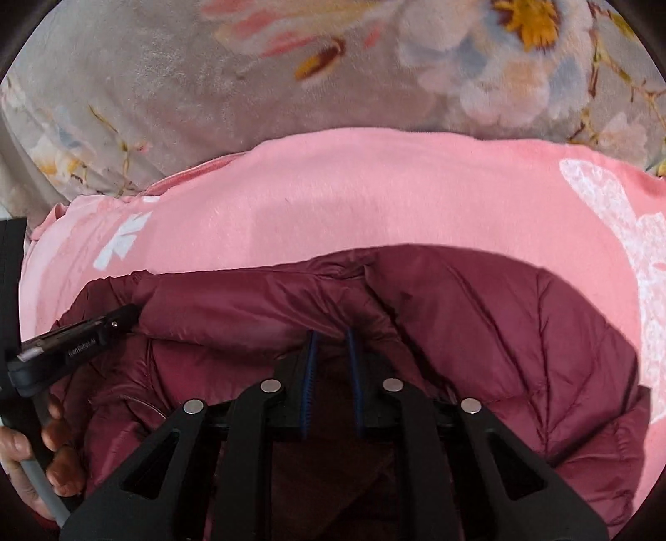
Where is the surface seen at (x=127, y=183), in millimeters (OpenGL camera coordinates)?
(-353, 148, -318)

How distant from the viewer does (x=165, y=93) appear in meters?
0.169

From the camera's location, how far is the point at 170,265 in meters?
0.197

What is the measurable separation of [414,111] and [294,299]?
0.212m

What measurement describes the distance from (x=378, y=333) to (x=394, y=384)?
0.118ft

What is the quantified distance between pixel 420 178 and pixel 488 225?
0.060m

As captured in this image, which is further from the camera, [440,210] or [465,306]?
[440,210]

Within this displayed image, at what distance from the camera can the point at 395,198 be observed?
0.164 meters

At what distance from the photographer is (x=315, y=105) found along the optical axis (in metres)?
0.206

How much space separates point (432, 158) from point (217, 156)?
0.246m

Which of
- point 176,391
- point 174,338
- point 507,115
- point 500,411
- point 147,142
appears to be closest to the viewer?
point 500,411

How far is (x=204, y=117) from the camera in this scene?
0.690ft

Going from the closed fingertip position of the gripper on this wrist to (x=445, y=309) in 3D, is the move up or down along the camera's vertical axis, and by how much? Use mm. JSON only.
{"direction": "up", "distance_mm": 20}

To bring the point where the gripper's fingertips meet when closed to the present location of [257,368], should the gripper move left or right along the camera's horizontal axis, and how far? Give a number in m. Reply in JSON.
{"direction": "left", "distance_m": 0.041}

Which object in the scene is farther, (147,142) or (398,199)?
(147,142)

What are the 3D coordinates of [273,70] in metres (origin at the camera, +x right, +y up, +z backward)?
(-0.051, 0.170, -0.166)

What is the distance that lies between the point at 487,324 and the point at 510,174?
6.38 inches

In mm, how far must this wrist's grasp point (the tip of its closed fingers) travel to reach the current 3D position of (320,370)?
22

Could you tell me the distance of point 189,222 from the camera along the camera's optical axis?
216mm

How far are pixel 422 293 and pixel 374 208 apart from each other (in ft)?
0.257

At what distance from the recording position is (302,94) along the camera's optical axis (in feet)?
0.638

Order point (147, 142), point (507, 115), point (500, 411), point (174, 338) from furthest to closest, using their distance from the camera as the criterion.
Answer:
1. point (147, 142)
2. point (507, 115)
3. point (174, 338)
4. point (500, 411)

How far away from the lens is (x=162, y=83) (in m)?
0.157

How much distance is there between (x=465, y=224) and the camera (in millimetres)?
144

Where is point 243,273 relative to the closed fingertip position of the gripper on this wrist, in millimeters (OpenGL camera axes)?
(-55, 34, -19)

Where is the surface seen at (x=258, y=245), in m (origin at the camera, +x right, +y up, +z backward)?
(-0.051, 0.017, -0.173)

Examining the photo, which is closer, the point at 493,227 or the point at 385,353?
the point at 385,353
